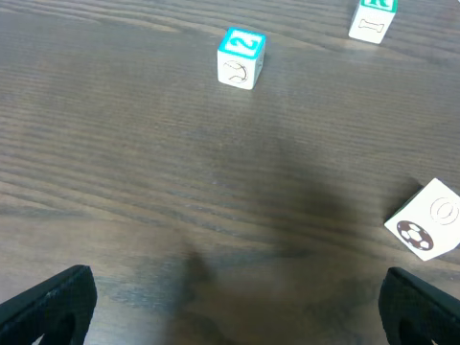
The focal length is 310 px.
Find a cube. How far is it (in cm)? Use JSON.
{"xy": [242, 46], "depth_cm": 22.5}
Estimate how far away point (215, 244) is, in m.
0.186
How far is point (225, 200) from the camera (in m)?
0.200
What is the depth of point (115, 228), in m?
0.189
